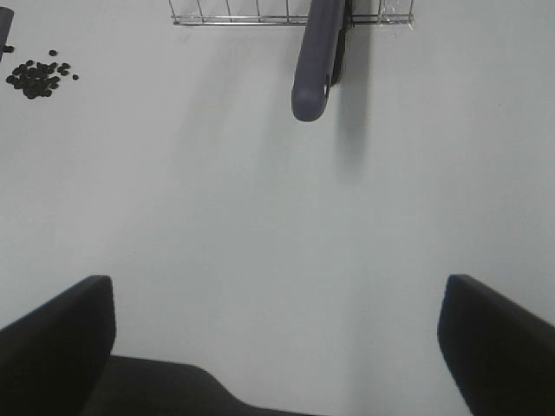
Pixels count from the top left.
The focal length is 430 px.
axial distance tip to the brush handle at (316, 56): 246 millimetres
gripper aim correction toward the brush handle at (316, 56): 35 millimetres right; 51 millimetres up
